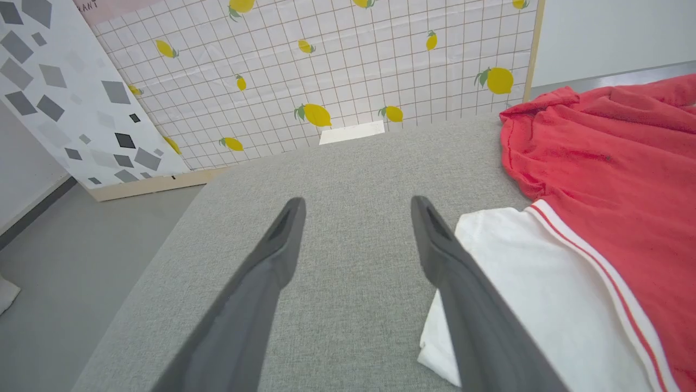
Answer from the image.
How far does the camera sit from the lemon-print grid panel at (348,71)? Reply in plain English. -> The lemon-print grid panel at (348,71) appears at a camera distance of 808 mm.
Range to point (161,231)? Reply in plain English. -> From where the picture was taken, point (161,231) is about 965 mm away.
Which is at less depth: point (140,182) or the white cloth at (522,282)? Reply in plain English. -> In this photo, of point (140,182) and the white cloth at (522,282), the one closer to the camera is the white cloth at (522,282).
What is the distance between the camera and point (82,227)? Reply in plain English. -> In this image, the depth of point (82,227) is roughly 1125 mm.
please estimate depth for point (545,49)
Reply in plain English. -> The scene depth at point (545,49) is 914 mm.
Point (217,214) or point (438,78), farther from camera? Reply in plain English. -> Comparing point (438,78) and point (217,214), the more distant object is point (438,78).
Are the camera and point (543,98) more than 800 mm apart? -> no
